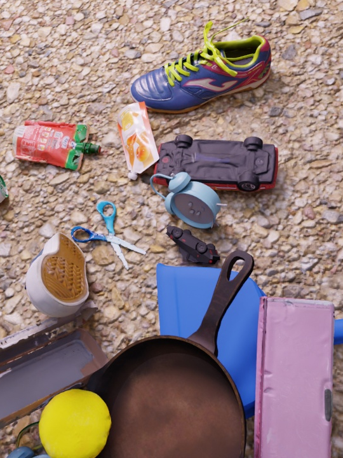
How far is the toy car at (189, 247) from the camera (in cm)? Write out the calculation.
Edges: (166, 227), (219, 258)
Physical size parallel to the image plane ~ 9.3 cm
Apparent size = sqrt((219 - 166)**2 + (258 - 227)**2) = 61 px
Focal length ~ 580 px
Distance = focal length * physical size / apparent size = 580 * 9.3 / 61 = 88.4 cm
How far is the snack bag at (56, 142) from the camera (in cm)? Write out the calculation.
Edges: (13, 140), (100, 149)
Physical size parallel to the image plane ~ 15.2 cm
Apparent size = sqrt((100 - 13)**2 + (149 - 140)**2) = 87 px
Distance = focal length * physical size / apparent size = 580 * 15.2 / 87 = 101.3 cm
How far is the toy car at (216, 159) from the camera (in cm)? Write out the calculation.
Edges: (156, 162), (278, 166)
Physical size parallel to the image plane ~ 18.9 cm
Apparent size = sqrt((278 - 156)**2 + (166 - 162)**2) = 122 px
Distance = focal length * physical size / apparent size = 580 * 18.9 / 122 = 89.9 cm
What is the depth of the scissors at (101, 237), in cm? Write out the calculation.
Edges: (96, 204), (145, 254)
Physical size parallel to the image plane ~ 11.1 cm
Apparent size = sqrt((145 - 96)**2 + (254 - 204)**2) = 70 px
Distance = focal length * physical size / apparent size = 580 * 11.1 / 70 = 92.0 cm
